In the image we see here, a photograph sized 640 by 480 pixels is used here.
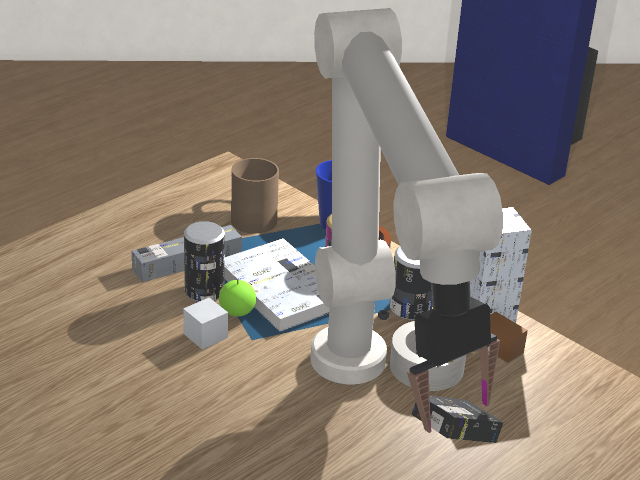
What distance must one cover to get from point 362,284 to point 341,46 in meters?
0.358

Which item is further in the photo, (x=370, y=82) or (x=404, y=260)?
(x=404, y=260)

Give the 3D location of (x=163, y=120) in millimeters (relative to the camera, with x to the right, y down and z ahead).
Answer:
(-553, -422, 4314)

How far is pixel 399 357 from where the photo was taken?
1.856 metres

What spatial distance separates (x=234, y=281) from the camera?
1.981 metres

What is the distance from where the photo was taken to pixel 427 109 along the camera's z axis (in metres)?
4.489

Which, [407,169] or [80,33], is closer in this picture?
[407,169]

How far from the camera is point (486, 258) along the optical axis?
1904 millimetres

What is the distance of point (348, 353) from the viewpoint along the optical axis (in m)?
1.855

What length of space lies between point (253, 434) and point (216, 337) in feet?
0.727

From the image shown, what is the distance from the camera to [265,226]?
220.6 cm

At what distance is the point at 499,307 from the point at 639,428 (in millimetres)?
297

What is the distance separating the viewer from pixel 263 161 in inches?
87.27

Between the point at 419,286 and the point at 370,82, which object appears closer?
the point at 370,82

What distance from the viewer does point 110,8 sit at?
180.82 inches

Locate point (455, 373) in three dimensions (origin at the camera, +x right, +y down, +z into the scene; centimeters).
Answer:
(20.6, 20.3, 185.8)

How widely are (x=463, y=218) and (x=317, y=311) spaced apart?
688 mm
